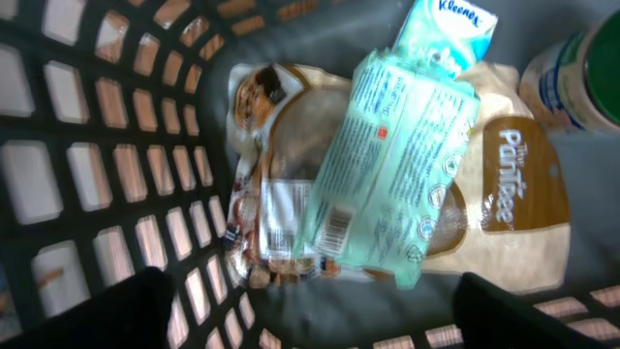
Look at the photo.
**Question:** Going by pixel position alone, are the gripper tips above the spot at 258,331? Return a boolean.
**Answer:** true

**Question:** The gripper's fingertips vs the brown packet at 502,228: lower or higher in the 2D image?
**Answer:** lower

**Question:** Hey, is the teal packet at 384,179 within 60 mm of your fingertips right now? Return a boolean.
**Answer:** false

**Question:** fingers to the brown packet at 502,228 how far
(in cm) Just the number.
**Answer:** 14.7

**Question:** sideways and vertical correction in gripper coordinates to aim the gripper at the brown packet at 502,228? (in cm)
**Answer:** 11.5 right and 3.8 down

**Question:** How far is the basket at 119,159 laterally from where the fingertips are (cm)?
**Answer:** 8.5 left

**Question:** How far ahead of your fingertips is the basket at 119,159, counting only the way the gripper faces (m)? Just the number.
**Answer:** 0.058

